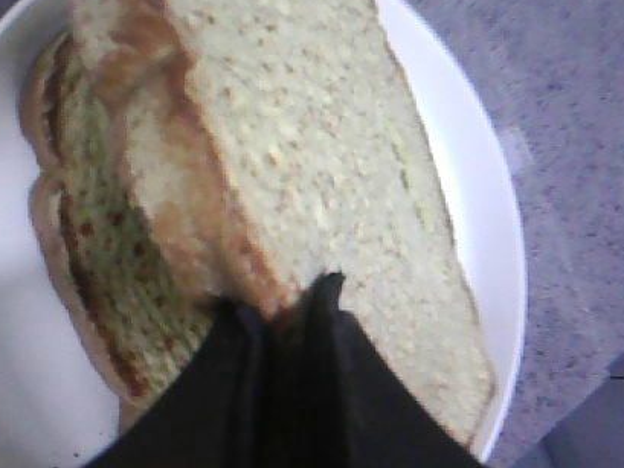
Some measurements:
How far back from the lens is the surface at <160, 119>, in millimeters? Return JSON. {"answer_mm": 114}
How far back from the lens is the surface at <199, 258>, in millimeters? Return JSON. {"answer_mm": 117}
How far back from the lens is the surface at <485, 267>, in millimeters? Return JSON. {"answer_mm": 251}
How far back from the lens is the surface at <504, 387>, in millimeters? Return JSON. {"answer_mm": 241}
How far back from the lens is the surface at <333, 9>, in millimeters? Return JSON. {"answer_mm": 157}
